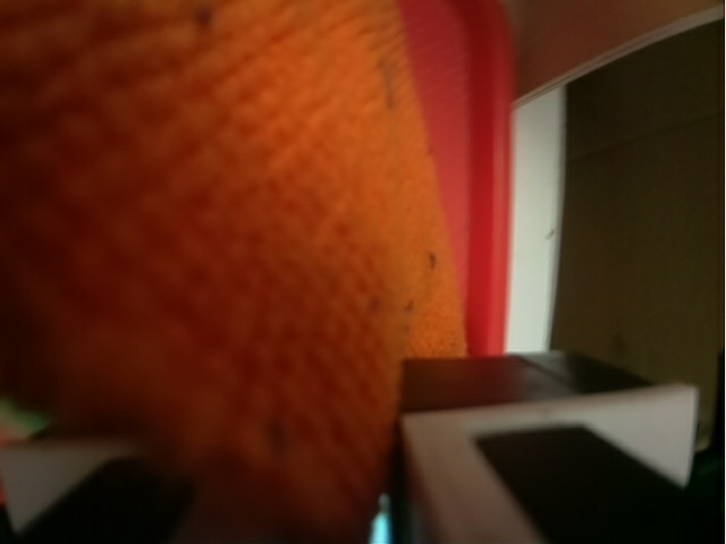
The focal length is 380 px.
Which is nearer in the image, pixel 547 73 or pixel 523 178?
pixel 547 73

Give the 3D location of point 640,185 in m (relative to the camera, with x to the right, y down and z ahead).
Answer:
(0.162, -0.051, 0.193)

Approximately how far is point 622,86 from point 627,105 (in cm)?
1.2

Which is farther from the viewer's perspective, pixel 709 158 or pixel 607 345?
pixel 607 345

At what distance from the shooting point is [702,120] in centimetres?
16.1

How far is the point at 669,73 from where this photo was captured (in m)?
0.170

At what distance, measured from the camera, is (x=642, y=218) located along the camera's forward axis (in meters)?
0.194

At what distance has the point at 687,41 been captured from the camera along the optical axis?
158 mm

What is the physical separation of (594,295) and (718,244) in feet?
0.231

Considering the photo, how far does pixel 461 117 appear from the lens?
181mm

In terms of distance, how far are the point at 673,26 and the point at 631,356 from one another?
175 mm

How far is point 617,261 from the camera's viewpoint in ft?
0.685

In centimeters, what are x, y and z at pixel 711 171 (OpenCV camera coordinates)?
(17.8, -5.1, 16.1)

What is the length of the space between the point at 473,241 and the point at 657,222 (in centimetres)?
10.4

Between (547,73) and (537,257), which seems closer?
(547,73)

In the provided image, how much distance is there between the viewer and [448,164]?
7.08 inches

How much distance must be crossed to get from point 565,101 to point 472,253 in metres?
0.116

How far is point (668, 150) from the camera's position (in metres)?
0.178

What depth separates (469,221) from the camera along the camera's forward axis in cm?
18.6

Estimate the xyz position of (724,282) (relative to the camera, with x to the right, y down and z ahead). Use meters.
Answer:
(0.186, 0.003, 0.163)

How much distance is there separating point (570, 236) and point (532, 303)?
0.154 feet
